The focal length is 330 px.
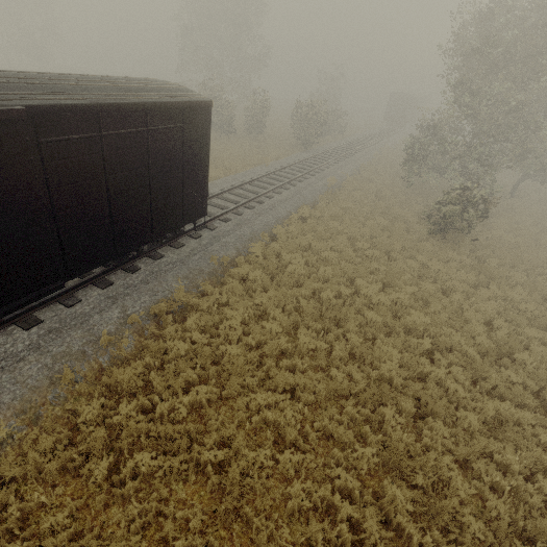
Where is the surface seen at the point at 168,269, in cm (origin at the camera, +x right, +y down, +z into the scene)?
(-344, -14, 1083)

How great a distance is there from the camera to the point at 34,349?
740 cm

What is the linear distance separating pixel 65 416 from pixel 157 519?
284 centimetres

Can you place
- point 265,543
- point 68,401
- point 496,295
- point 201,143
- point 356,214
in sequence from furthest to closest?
point 356,214
point 496,295
point 201,143
point 68,401
point 265,543

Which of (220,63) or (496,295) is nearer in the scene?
(496,295)

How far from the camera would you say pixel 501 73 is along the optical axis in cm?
1805

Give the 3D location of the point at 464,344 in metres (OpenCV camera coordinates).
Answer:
(5.83, 2.17, 10.26)

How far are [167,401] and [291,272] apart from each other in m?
6.50

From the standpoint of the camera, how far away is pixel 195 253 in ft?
39.2

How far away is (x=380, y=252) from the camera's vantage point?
1481 cm

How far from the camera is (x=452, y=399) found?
8565 mm

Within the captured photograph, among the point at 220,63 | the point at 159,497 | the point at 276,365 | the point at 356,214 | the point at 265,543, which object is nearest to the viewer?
the point at 265,543

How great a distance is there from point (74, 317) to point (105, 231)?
2312 mm

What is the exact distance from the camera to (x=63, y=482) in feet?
19.1

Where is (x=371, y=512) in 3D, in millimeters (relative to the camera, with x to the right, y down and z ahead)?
(1702, 4160, 5801)

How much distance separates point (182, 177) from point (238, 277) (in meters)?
3.68

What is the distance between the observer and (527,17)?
63.3 ft

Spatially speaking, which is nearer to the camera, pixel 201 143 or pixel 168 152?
pixel 168 152

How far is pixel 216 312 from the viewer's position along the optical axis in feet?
32.0

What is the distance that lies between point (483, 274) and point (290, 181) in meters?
11.4

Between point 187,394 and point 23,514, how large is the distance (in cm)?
331

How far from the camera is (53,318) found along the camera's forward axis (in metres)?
8.10
